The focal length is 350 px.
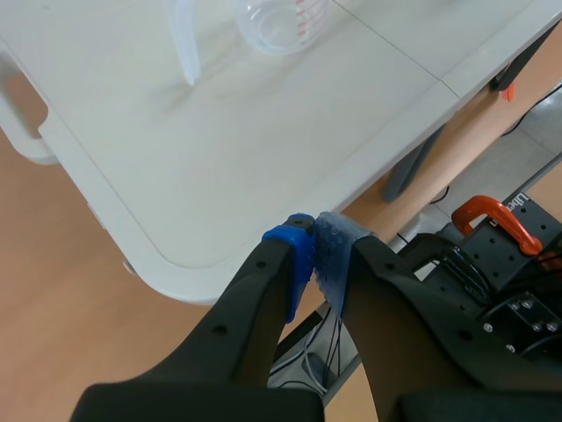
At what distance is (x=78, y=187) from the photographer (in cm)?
26.9

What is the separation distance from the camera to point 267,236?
0.367 feet

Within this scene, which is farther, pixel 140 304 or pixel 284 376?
pixel 284 376

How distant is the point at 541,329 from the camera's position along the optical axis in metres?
0.371

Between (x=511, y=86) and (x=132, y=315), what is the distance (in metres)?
0.650

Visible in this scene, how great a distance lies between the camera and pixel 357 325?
10.4cm

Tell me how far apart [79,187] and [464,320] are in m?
0.284

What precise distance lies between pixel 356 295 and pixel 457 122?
50.2 centimetres

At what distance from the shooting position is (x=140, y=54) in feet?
1.018

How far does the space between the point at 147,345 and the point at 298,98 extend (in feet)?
1.218

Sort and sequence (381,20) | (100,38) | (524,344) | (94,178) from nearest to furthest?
1. (94,178)
2. (381,20)
3. (100,38)
4. (524,344)

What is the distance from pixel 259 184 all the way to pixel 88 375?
383 millimetres

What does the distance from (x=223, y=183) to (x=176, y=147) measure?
5.2cm

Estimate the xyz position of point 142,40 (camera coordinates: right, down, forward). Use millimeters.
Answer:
(-131, -164, 315)

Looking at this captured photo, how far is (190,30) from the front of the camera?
0.815 feet

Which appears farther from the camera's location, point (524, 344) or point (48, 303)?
point (48, 303)

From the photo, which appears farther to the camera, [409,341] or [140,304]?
[140,304]

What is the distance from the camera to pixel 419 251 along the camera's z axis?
0.463 metres

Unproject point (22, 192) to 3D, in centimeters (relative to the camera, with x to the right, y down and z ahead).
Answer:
(-41.4, -4.1, 54.0)

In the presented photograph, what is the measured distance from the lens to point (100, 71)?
30.7 centimetres

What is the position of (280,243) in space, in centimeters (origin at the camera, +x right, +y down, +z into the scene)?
(-0.1, 0.8, 10.6)

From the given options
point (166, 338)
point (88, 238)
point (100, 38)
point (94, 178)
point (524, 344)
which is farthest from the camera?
point (88, 238)

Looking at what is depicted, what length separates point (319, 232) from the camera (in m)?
0.127
